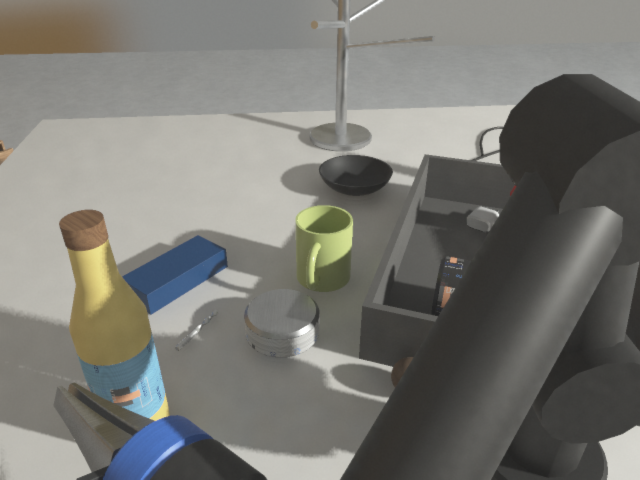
Of the point at [407, 411] and the bowl at pixel [355, 174], the camera is closer to the point at [407, 411].
Of the two, the mug at pixel [323, 247] and the charger at pixel [482, 219], the farther is the charger.
The mug at pixel [323, 247] lies at a distance from the charger at pixel [482, 219] of about 0.281 meters.
The point at [617, 215] is at a depth of 0.280 meters.
From where the picture was taken, the point at [298, 223] is about 0.661 meters away.
